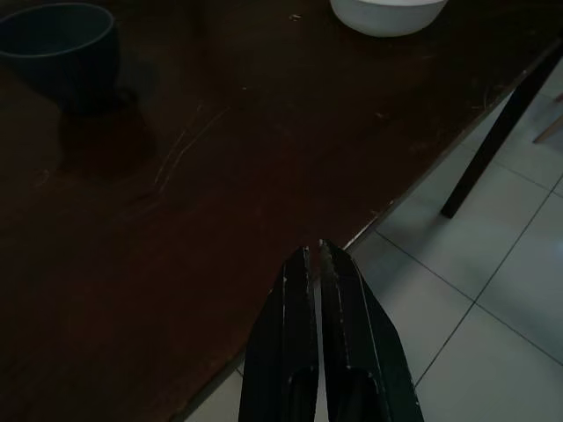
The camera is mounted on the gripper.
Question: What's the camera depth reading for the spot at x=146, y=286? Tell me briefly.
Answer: 8.7 inches or so.

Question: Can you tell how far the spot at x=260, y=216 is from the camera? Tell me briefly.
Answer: It's about 9.9 inches away.

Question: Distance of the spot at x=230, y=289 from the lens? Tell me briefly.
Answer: Roughly 8.6 inches from the viewpoint.

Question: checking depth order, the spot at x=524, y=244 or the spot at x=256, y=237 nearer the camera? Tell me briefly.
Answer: The closer one is the spot at x=256, y=237.

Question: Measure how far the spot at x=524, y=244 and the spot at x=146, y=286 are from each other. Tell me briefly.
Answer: Approximately 43.6 inches.

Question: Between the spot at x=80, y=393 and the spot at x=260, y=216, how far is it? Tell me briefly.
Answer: Around 5.7 inches, point to point.

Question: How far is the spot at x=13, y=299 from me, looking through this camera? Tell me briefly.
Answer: Roughly 8.6 inches.

